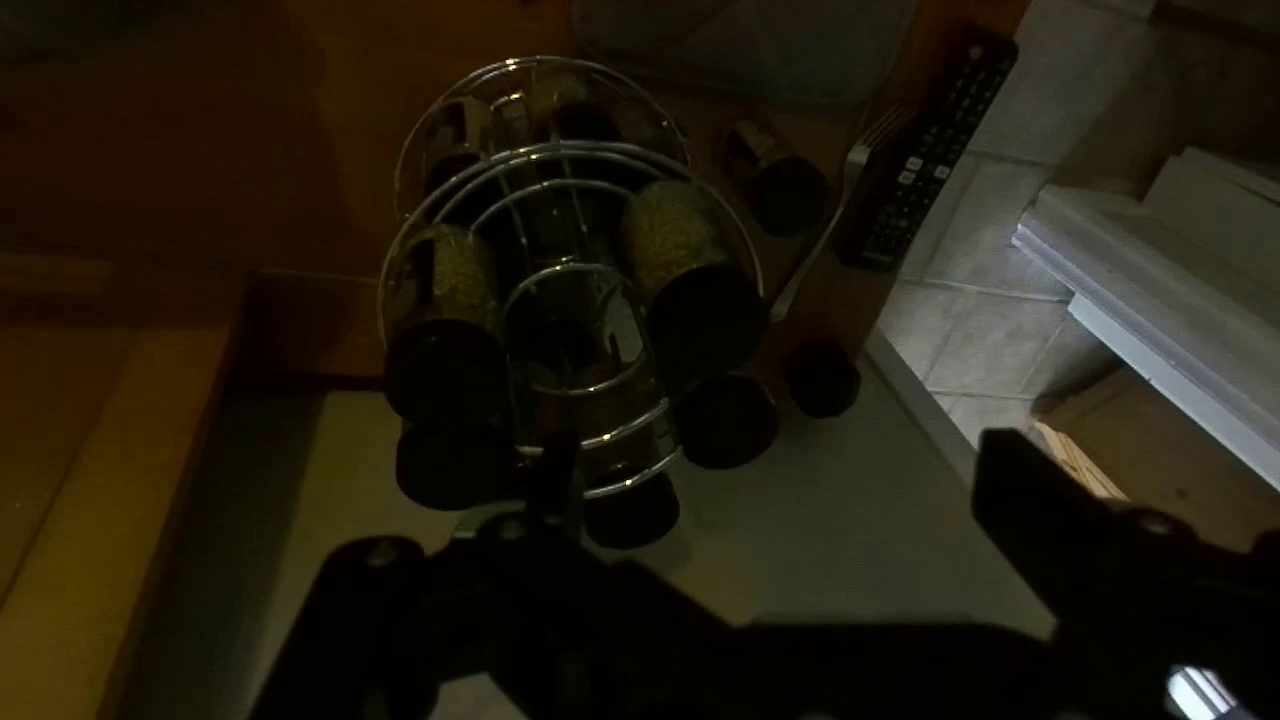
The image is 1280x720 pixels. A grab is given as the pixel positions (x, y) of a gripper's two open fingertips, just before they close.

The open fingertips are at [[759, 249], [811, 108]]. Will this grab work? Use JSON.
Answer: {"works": true}

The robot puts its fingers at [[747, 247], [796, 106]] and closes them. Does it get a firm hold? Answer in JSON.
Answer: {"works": true}

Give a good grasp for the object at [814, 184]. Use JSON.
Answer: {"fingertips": [[755, 243], [792, 111]]}

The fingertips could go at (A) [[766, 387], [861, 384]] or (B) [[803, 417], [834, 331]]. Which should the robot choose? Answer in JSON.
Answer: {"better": "A", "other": "blocked"}

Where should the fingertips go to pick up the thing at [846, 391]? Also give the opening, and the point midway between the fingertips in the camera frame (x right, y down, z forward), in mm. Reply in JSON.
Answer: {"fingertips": [[772, 379], [863, 371]], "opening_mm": 78, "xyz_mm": [140, 9, 593]}

